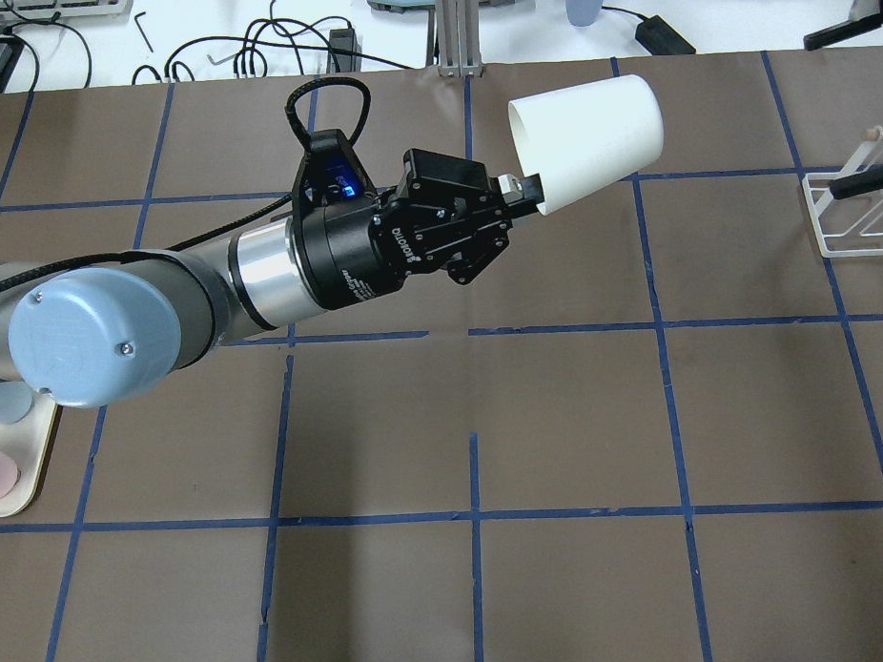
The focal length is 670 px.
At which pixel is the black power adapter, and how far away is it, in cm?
(660, 38), 115.2 cm
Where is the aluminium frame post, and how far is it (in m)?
(459, 21), 0.971 m
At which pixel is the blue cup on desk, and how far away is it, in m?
(581, 12), 1.180 m
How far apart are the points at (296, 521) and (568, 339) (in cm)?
40.9
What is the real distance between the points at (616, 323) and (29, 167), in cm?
93.0
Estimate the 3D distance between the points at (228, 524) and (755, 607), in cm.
60.8
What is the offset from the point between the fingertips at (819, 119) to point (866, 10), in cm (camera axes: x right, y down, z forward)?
0.6, -4.9, -3.7
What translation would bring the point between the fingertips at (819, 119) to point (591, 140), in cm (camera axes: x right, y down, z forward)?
-14.2, 1.5, -0.5
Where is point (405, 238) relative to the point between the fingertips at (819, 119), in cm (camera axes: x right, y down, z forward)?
-26.0, 6.4, 6.2
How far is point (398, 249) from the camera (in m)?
0.481
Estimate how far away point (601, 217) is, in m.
0.945
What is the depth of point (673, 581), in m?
0.745
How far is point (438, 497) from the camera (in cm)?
79.6
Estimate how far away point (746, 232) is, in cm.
92.0
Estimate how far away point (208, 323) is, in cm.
44.3
